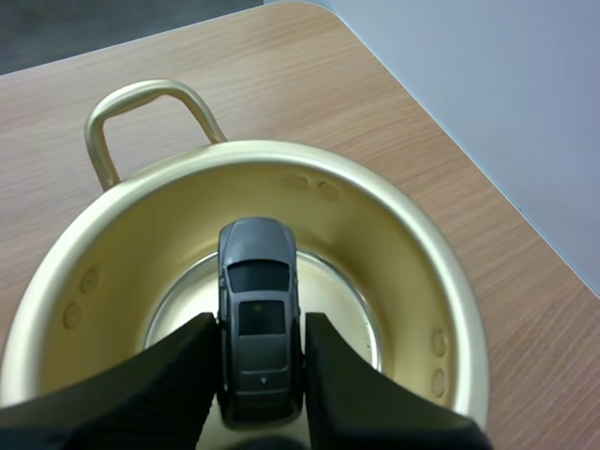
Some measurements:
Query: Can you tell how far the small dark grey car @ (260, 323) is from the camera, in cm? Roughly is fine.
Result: 11
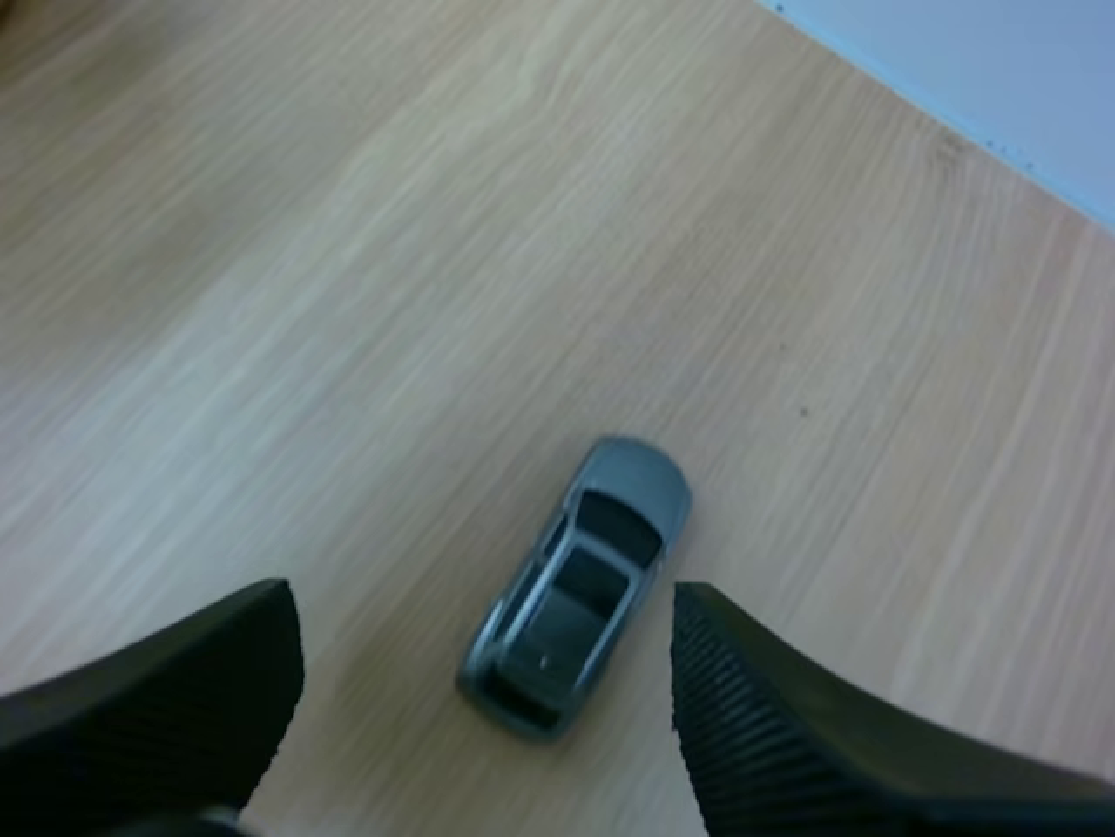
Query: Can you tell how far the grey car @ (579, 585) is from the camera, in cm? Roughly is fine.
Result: 13
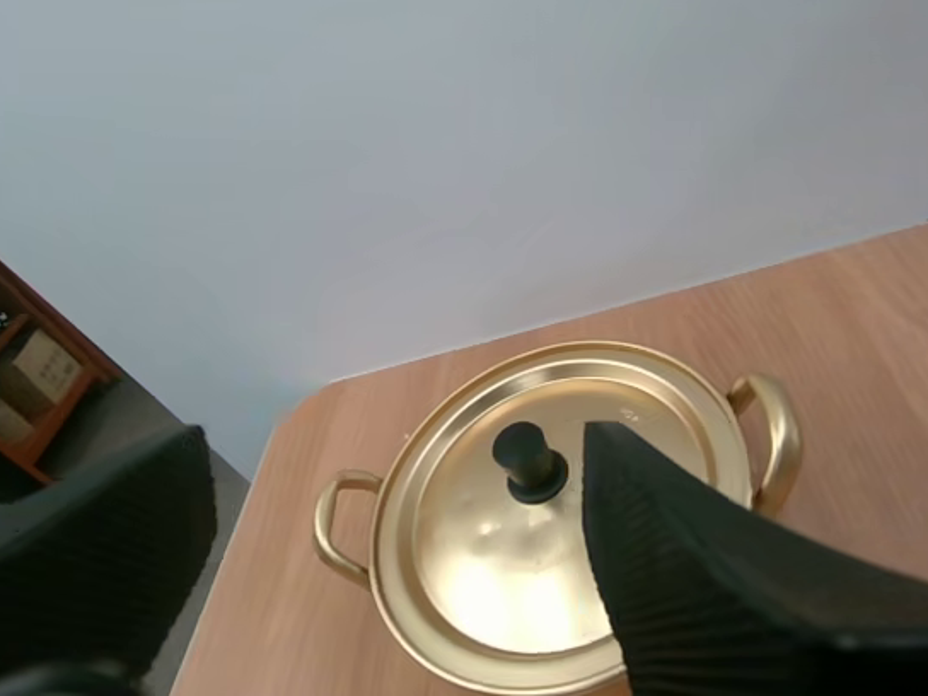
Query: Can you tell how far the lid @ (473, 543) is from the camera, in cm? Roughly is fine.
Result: 28
